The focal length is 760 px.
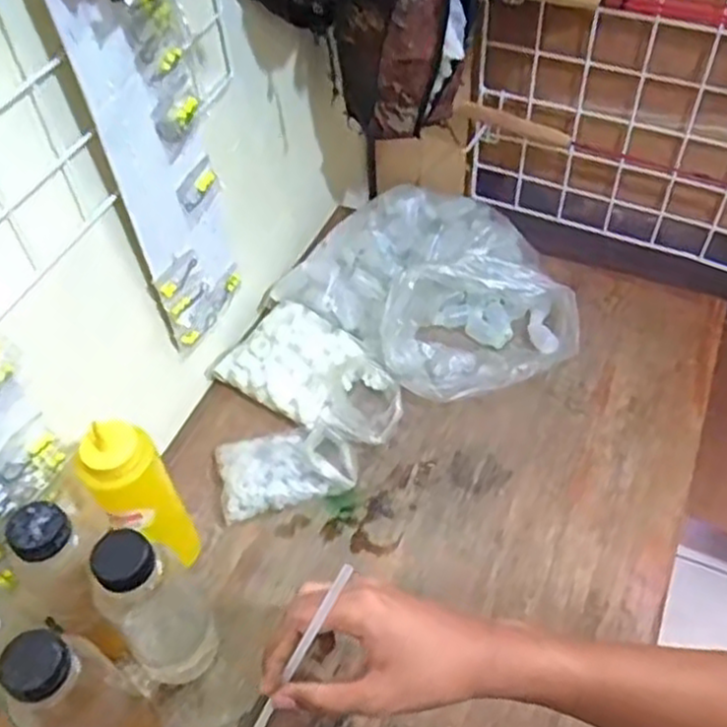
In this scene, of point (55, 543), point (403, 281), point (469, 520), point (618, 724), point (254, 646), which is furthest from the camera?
point (403, 281)

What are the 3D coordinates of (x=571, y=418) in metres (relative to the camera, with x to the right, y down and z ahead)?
(0.214, 0.056, 0.775)

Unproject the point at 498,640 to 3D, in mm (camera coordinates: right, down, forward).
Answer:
(76, 156, 425)

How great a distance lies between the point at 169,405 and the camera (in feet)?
2.60

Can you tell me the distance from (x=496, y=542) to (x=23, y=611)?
15.86 inches

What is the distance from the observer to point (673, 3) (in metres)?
0.70

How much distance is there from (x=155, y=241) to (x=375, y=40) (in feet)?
0.91

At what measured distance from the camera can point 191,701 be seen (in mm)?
629

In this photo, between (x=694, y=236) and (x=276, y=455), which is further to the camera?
(x=694, y=236)

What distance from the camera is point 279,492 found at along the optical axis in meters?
0.72

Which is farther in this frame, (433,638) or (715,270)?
(715,270)

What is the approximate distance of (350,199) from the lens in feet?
3.42

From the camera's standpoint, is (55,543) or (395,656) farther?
(55,543)

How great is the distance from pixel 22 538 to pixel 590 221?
2.378 feet

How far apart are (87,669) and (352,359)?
0.41 meters

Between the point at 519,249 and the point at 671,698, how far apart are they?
0.56 meters

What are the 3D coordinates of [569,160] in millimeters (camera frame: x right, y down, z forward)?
(241, -238, 883)

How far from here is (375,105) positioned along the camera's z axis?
0.77 m

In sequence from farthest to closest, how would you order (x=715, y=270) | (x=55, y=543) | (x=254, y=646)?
(x=715, y=270) → (x=254, y=646) → (x=55, y=543)

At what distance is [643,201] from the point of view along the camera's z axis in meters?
0.88

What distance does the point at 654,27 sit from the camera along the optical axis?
72.4cm

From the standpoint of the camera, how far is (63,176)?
0.54m

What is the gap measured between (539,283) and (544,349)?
0.232 feet
